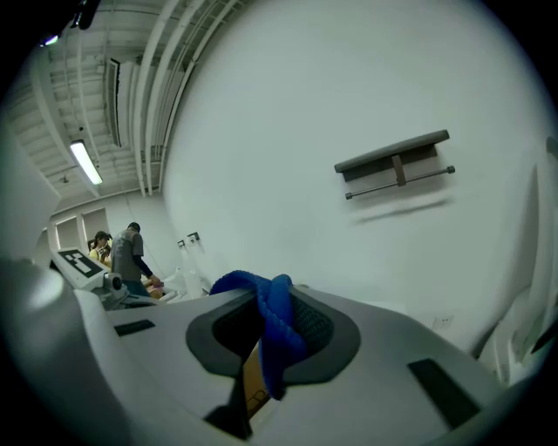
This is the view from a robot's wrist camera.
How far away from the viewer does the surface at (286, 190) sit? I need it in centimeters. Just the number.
52.2
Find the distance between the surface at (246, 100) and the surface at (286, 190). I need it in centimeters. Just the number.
51.6
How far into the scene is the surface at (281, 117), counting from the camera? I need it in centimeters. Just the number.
44.0
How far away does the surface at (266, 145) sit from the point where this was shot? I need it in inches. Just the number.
20.5
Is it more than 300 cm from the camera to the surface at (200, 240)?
No.
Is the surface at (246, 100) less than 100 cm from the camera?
Yes.
